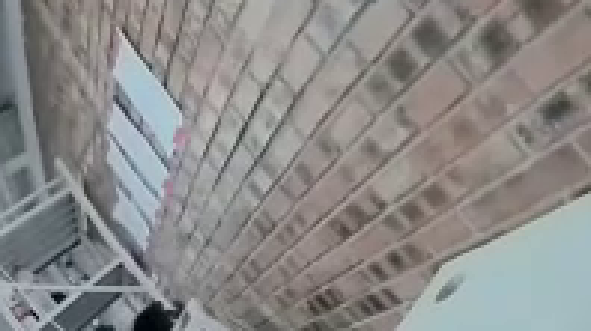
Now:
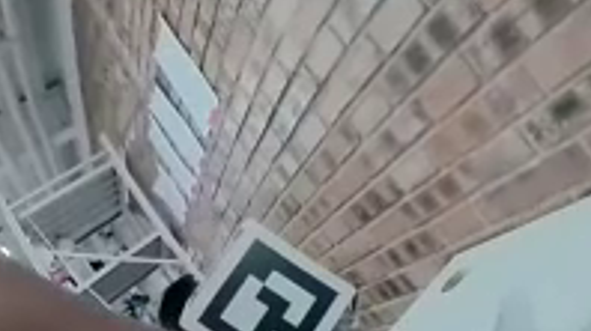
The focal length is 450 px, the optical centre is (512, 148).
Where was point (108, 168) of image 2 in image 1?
[65, 194]
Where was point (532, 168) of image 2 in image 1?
[523, 171]
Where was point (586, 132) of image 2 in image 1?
[578, 133]
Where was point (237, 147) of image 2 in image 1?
[204, 166]
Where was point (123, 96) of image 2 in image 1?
[80, 118]
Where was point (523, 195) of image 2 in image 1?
[513, 199]
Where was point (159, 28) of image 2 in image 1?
[119, 44]
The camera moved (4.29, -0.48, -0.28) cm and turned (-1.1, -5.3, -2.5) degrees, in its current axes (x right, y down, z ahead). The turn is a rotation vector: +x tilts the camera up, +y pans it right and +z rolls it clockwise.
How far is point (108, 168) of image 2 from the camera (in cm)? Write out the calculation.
In image 1: (65, 194)
Lens distortion: too large to triangulate
Estimated depth ~ 181.8 cm
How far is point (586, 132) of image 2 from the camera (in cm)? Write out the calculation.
In image 1: (578, 133)
Lens distortion: small
Without the rotation = (578, 133) rotated by (1.1, 5.3, 2.5) degrees = (622, 128)
Disparity in x = 622 - 586 = 36 px
Pixels from centre = 622 - 512 = 110 px
Depth = (focal length * move right - pixels from centre * move ahead) / disparity = (450 * 4.29 - 110 * (-0.28)) / 36 = (1930.5 - (-30.8)) / 36 = 1961.3 / 36 = 54.5 cm
